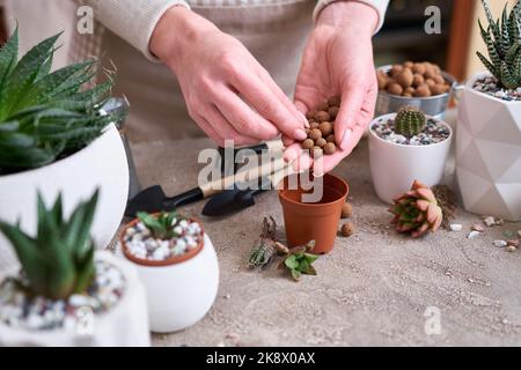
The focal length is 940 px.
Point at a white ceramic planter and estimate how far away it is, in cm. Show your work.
Position in the image: (181, 289)
Edges: (151, 330), (214, 250)
Apparent size = √((214 - 151)² + (330 - 250)²) = 102 px
Actual size ≈ 8.0 cm
Distance = focal length · actual size / apparent size = 940 · 8.0 / 102 = 73.7 cm
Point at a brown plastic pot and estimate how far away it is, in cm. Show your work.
Position in the image: (314, 214)
Edges: (292, 246), (337, 177)
Apparent size = √((337 - 292)² + (246 - 177)²) = 82 px
Actual size ≈ 7.4 cm
Distance = focal length · actual size / apparent size = 940 · 7.4 / 82 = 84.8 cm
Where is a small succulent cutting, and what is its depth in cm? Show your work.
Position in the image: (417, 211)
Edges: (413, 237), (420, 183)
Apparent size = √((420 - 413)² + (237 - 183)²) = 54 px
Actual size ≈ 5.1 cm
Distance = focal length · actual size / apparent size = 940 · 5.1 / 54 = 88.8 cm
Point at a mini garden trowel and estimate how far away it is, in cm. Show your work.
Position in the image: (196, 193)
Edges: (125, 211), (285, 164)
Apparent size = √((285 - 125)² + (211 - 164)²) = 167 px
Actual size ≈ 16.4 cm
Distance = focal length · actual size / apparent size = 940 · 16.4 / 167 = 92.3 cm
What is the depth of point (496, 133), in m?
0.889
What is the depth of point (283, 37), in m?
1.125
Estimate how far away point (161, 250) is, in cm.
72.8
